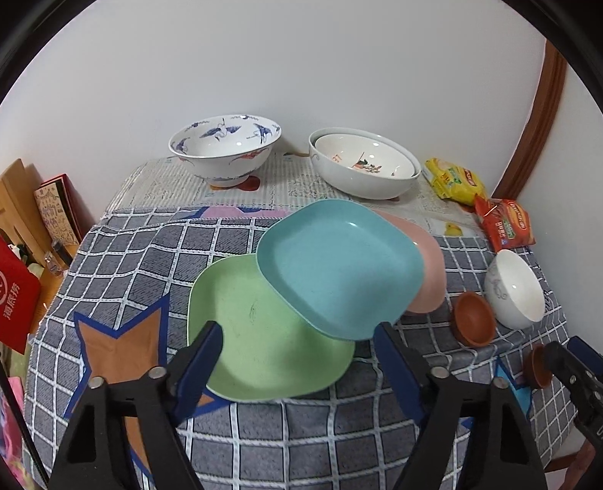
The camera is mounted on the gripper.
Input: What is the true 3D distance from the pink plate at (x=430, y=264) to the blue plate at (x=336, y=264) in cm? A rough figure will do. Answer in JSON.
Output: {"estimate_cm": 14}
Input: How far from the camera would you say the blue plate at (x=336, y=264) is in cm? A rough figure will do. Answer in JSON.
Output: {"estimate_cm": 23}
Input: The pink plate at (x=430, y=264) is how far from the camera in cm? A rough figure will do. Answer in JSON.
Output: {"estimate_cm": 27}
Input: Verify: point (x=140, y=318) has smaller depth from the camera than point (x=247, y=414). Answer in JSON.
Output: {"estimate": false}
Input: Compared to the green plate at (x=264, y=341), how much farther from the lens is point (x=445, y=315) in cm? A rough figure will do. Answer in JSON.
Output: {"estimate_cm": 4}
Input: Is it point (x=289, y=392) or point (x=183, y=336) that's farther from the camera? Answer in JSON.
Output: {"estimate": "point (x=183, y=336)"}
